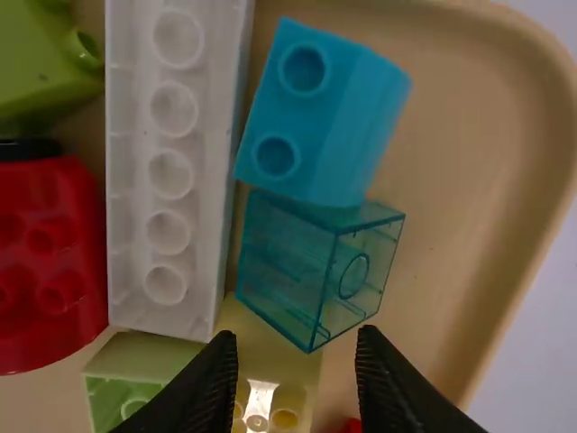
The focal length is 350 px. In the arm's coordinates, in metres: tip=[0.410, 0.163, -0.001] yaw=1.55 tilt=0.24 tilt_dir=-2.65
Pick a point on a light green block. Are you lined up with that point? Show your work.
Light green block: pixel (50, 71)
Where the gripper would land: (299, 339)
Error right in the image ~ -0.055 m
Error up in the image ~ 0.070 m
Image right, in the arm's axes = (cos(yaw), sin(yaw)) = (cos(1.55), sin(1.55)) = (0.021, 1.000)
Image up, in the arm's axes = (-sin(yaw), cos(yaw)) = (-1.000, 0.021)
Move = error right * image right + error up * image up = -0.055 * (0.021, 1.000) + 0.070 * (-1.000, 0.021) = (-0.071, -0.054) m
Goal = tip + move = (0.410, 0.163) + (-0.071, -0.054) = (0.339, 0.109) m
Distance to move = sqrt((-0.071)**2 + (-0.054)**2) = 0.089 m
Lined up (within 0.02 m)? 0.089 >= 0.02, so no
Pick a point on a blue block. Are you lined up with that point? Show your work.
Blue block: pixel (329, 101)
Where the gripper would land: (299, 339)
Error right in the image ~ 0.008 m
Error up in the image ~ 0.062 m
Image right, in the arm's axes = (cos(yaw), sin(yaw)) = (cos(1.55), sin(1.55)) = (0.021, 1.000)
Image up, in the arm's axes = (-sin(yaw), cos(yaw)) = (-1.000, 0.021)
Move = error right * image right + error up * image up = 0.008 * (0.021, 1.000) + 0.062 * (-1.000, 0.021) = (-0.062, 0.009) m
Goal = tip + move = (0.410, 0.163) + (-0.062, 0.009) = (0.348, 0.172) m
Distance to move = sqrt((-0.062)**2 + 0.009**2) = 0.063 m
Lined up (within 0.02 m)? 0.063 >= 0.02, so no
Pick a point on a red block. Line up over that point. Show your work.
Red block: pixel (52, 227)
Where the gripper would land: (299, 339)
Error right in the image ~ -0.063 m
Error up in the image ~ 0.034 m
Image right, in the arm's axes = (cos(yaw), sin(yaw)) = (cos(1.55), sin(1.55)) = (0.021, 1.000)
Image up, in the arm's axes = (-sin(yaw), cos(yaw)) = (-1.000, 0.021)
Move = error right * image right + error up * image up = -0.063 * (0.021, 1.000) + 0.034 * (-1.000, 0.021) = (-0.035, -0.062) m
Goal = tip + move = (0.410, 0.163) + (-0.035, -0.062) = (0.375, 0.101) m
Distance to move = sqrt((-0.035)**2 + (-0.062)**2) = 0.071 m
Lined up before moving (within 0.02 m)? 0.071 >= 0.02, so no
